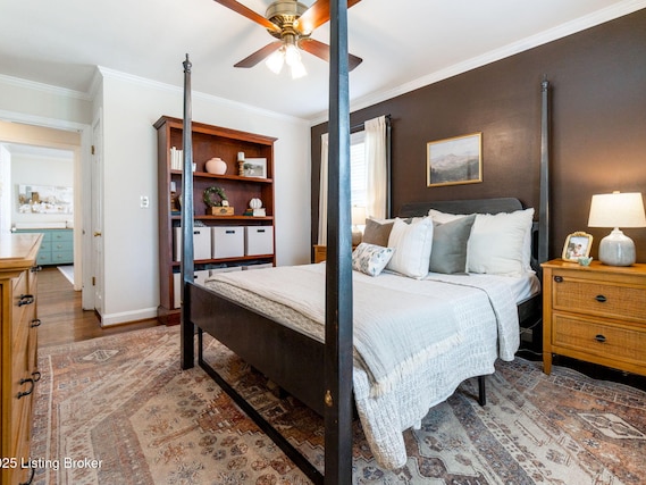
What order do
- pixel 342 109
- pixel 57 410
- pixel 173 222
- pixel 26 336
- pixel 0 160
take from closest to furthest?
pixel 342 109, pixel 26 336, pixel 57 410, pixel 173 222, pixel 0 160

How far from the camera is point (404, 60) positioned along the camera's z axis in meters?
2.98

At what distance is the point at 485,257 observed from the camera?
236cm

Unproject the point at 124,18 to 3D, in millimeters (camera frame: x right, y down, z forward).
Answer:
(-1458, -1651, 2470)

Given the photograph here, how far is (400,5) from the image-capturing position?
7.25 feet

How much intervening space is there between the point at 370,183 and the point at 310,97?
1286 millimetres

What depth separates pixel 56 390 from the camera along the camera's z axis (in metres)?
2.08

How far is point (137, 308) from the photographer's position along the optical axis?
3.57 m

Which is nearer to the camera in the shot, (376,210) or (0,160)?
(376,210)

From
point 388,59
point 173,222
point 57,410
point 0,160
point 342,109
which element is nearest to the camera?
point 342,109

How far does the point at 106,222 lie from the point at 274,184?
187 cm

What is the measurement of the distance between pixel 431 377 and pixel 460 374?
0.27 m

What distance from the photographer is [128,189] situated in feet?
11.5

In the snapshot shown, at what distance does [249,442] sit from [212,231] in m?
2.52

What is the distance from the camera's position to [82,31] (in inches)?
104

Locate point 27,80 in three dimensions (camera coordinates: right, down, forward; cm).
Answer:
(-301, -166, 348)

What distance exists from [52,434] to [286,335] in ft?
4.32

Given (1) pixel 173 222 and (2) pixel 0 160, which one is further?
(2) pixel 0 160

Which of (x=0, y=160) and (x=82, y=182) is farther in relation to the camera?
(x=0, y=160)

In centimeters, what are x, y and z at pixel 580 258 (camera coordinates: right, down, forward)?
(172, 11, 208)

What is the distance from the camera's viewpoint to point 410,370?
1266 millimetres

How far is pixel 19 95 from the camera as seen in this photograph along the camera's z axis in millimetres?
3480

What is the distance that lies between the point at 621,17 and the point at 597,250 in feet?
5.35
